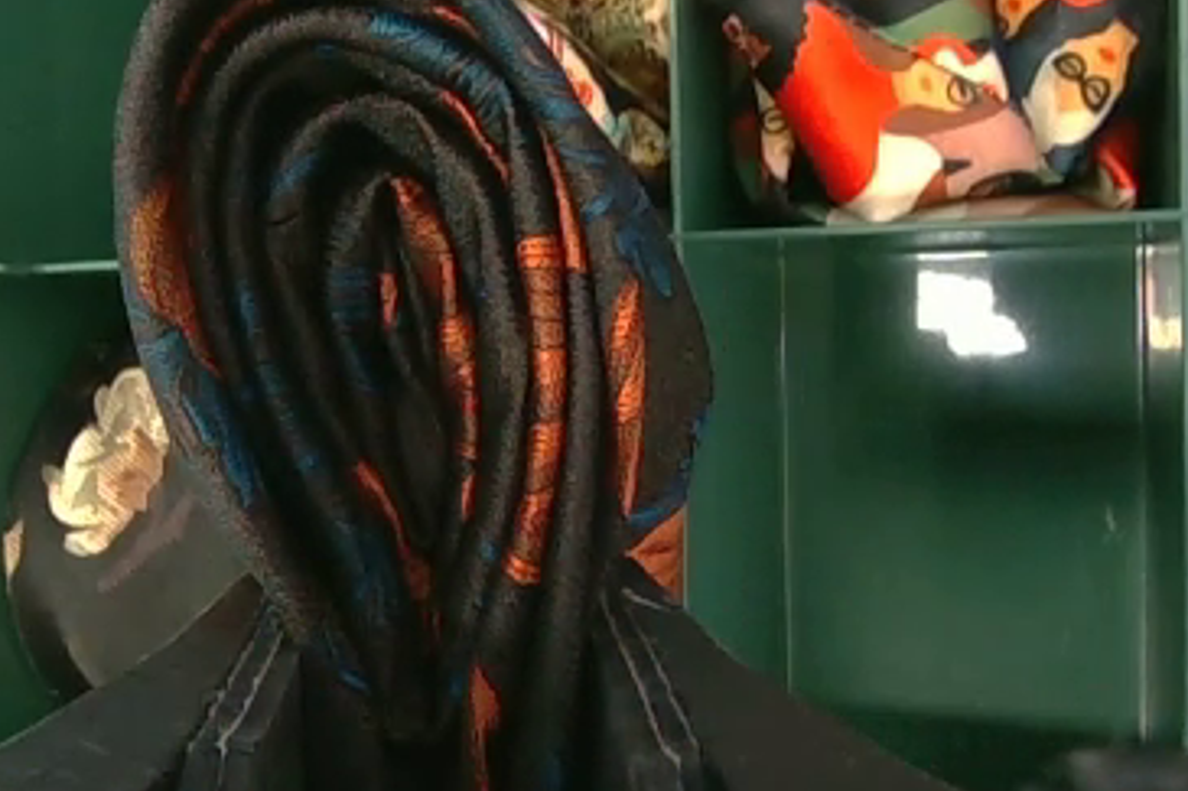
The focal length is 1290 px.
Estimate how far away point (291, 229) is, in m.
0.11
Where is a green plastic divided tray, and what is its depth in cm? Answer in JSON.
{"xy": [1059, 483], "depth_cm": 20.5}
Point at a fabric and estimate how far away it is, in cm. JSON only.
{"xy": [414, 320], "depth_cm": 11.6}
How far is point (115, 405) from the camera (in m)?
0.21
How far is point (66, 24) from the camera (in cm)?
22.5
